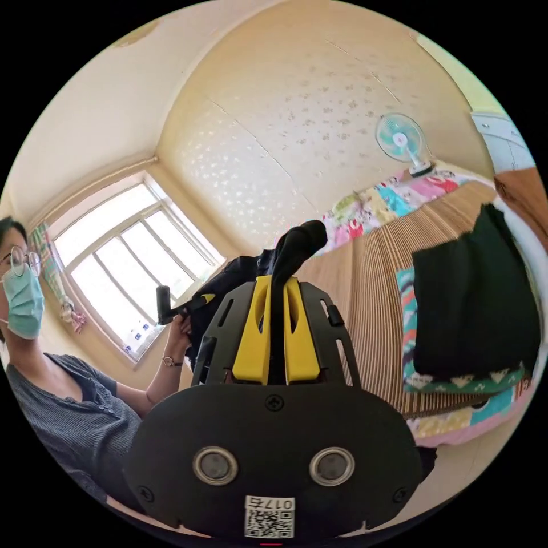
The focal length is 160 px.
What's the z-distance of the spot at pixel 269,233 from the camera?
2.02 m, roughly.

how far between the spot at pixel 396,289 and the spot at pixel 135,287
Roughly 2.36 m.

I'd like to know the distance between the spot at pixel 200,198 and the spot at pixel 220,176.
The distance is about 0.55 m.

